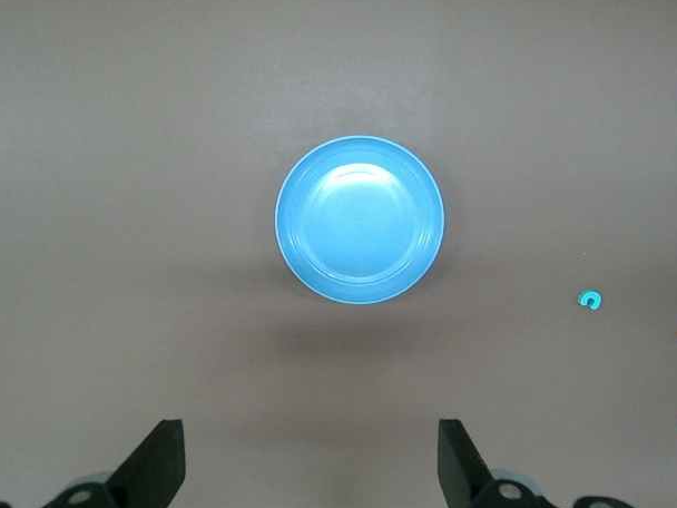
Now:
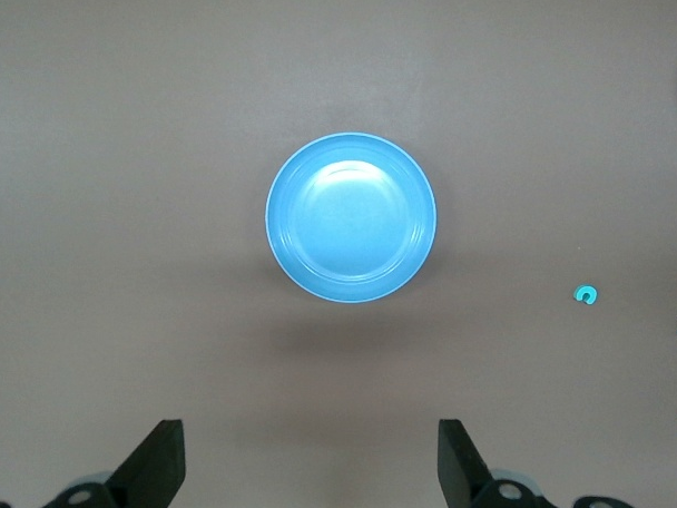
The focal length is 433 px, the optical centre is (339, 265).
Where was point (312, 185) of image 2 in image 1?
[321, 187]
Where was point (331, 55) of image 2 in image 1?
[343, 58]
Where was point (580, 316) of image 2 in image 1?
[585, 322]
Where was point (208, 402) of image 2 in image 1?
[213, 401]
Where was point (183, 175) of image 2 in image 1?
[193, 175]
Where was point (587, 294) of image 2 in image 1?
[591, 299]
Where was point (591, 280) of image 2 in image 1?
[596, 285]
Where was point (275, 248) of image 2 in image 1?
[284, 250]
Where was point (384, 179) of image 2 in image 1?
[393, 183]
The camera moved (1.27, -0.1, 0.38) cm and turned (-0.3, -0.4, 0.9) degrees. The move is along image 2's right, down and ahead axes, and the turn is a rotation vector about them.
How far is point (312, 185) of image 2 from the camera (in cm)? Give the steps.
In image 1: (321, 187)
Lens distortion: small
With the camera's turn undone = (321, 187) rotated by (0.3, 0.4, -0.9) degrees = (323, 185)
Parallax in x = 323 − 312 = 11 px
Pixels from centre = 323 − 339 = -16 px
Depth = (focal length × move right − pixels from centre × move ahead) ÷ parallax = (433 × 1.27 − (-16) × 0.38) ÷ 11 = (549.91 − (-6.08)) ÷ 11 = 555.99 ÷ 11 = 50.5 cm
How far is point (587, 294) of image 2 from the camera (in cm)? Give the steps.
In image 1: (591, 299)
Lens distortion: small
With the camera's turn undone = (591, 299) rotated by (0.3, 0.4, -0.9) degrees = (595, 293)
Parallax in x = 595 − 587 = 8 px, too small to triangulate
Estimated depth ≈ 53.5 cm
